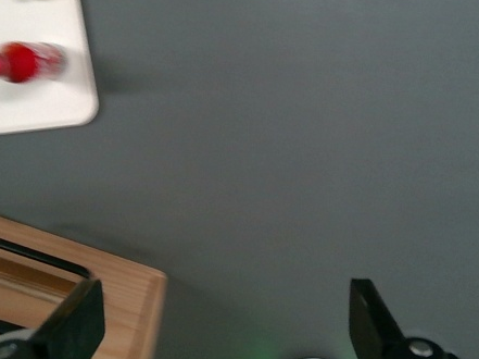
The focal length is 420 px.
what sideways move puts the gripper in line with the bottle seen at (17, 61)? left 251 mm
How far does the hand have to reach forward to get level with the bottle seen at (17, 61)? 327 mm
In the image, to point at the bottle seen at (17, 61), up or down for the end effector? up
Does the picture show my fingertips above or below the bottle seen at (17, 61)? below
